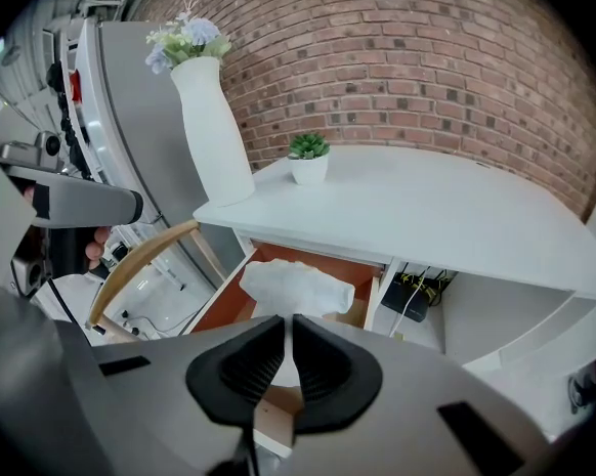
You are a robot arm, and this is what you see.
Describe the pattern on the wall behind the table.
Reddish brick pattern
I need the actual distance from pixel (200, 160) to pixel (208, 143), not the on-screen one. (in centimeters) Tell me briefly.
Just about 3.4 centimeters.
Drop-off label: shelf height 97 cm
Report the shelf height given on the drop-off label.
The shelf height is 97 cm.
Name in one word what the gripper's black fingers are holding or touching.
Cloth
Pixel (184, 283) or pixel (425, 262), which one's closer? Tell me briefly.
Closer: pixel (425, 262)
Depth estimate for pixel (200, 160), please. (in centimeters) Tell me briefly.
That's 20.9 centimeters.
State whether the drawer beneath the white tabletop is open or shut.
The drawer is open.
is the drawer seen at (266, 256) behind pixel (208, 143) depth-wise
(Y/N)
Y.
